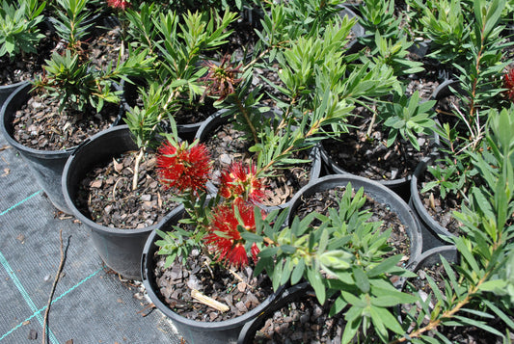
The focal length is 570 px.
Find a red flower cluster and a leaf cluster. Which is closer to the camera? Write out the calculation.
Red flower cluster: pixel (231, 233), depth ≈ 66.1 cm
Leaf cluster: pixel (86, 80), depth ≈ 97.6 cm
Comparison: 66.1 < 97.6
Closer: red flower cluster
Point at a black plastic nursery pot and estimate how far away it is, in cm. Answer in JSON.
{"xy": [102, 235], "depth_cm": 91.5}
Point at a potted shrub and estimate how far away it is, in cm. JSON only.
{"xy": [176, 61], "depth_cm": 91.8}
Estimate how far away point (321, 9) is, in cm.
97.3
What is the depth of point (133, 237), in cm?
90.7
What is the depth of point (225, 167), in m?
0.978
